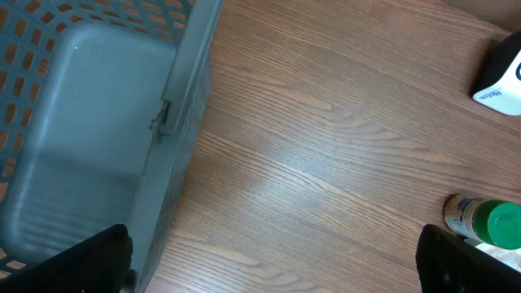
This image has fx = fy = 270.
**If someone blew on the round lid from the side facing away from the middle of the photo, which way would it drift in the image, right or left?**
Left.

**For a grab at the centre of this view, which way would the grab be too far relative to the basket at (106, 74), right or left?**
Right.

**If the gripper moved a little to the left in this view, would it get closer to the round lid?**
No.

